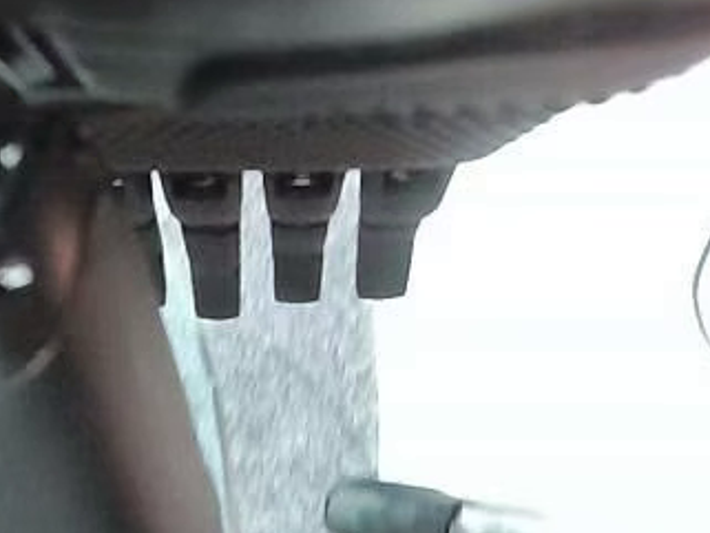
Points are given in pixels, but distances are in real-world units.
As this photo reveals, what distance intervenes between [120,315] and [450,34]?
0.111 feet

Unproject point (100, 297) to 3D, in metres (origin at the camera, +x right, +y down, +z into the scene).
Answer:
(-0.021, 0.002, 0.054)

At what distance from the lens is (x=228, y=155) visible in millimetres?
71

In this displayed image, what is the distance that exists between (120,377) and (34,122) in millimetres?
22

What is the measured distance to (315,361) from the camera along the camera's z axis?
563 millimetres

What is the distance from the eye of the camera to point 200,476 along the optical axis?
0.239ft

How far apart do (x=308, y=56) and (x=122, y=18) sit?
0.044ft

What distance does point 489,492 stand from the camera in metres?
0.59

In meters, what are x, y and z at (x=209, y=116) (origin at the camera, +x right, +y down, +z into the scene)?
(-0.013, -0.013, 0.059)

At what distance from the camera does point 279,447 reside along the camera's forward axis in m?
0.54

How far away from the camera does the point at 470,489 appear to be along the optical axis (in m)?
0.59

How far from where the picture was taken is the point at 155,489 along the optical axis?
0.197 ft

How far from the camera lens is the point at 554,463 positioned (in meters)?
0.58

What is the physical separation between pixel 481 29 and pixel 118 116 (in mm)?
28

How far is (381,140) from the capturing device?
7.2cm

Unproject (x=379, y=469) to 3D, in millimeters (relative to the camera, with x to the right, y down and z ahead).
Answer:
(23, 186, 608)
